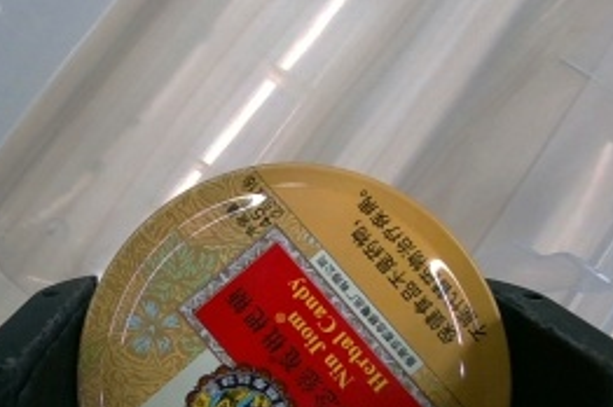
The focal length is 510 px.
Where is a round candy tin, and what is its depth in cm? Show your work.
Position in the image: (295, 373)
Edge pixels: (80, 359), (506, 359)
Apparent size = 506 - 80 = 426 px
Real size ≈ 6.6 cm
Distance from the camera = focal length * real size / apparent size = 510 * 6.6 / 426 = 7.9 cm
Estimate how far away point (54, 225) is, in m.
0.214
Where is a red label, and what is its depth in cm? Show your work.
Position in the image: (270, 316)
Edge pixels: (284, 385), (351, 327)
Apparent size = sqrt((351 - 284)^2 + (385 - 327)^2) = 89 px
Real size ≈ 1.3 cm
Distance from the camera = focal length * real size / apparent size = 510 * 1.3 / 89 = 7.4 cm
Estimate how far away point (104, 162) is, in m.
0.217
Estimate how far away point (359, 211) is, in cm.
7.8
